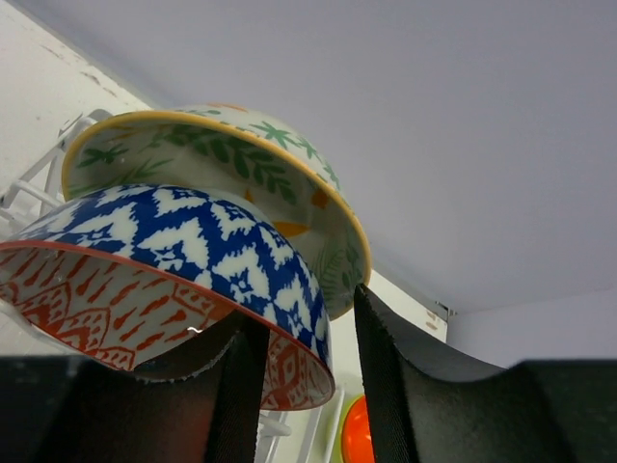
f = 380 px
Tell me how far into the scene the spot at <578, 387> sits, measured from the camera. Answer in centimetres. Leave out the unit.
3.2
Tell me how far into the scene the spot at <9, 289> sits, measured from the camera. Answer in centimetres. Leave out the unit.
12.5
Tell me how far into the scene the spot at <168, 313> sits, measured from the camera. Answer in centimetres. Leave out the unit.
17.8
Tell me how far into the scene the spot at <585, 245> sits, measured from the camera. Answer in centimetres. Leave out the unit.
50.1
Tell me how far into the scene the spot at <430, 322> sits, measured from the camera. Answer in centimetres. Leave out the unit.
68.7
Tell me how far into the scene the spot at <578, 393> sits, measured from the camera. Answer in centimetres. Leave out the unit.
3.2
